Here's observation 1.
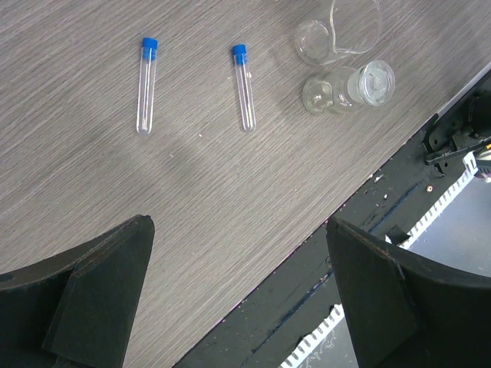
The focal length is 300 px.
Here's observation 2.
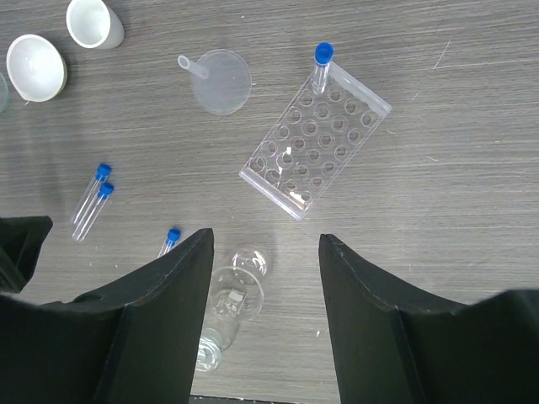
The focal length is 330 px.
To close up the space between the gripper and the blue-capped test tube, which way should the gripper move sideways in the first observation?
Left.

